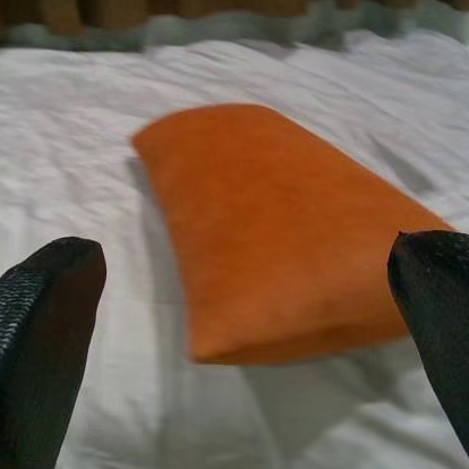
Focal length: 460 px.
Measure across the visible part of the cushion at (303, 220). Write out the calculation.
Real size ~ 20.0 cm
Opposite edges: (177, 255), (403, 193)
Apparent size = sqrt((403 - 177)**2 + (255 - 193)**2) = 234 px
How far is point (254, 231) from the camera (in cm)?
35.6
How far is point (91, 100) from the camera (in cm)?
91.0
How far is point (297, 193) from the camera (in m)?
0.390
